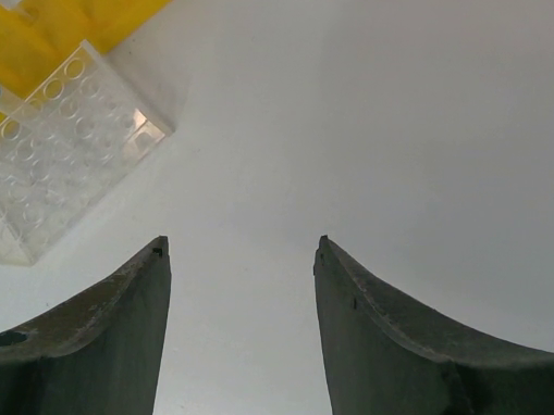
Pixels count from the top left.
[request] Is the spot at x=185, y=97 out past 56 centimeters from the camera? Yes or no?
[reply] no
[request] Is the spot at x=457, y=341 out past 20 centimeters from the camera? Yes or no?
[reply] no
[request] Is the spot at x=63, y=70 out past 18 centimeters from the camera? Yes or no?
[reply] yes
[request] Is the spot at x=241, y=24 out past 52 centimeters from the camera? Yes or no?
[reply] no
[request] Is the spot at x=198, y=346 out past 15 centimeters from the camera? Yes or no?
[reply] yes
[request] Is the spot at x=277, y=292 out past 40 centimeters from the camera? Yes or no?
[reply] no
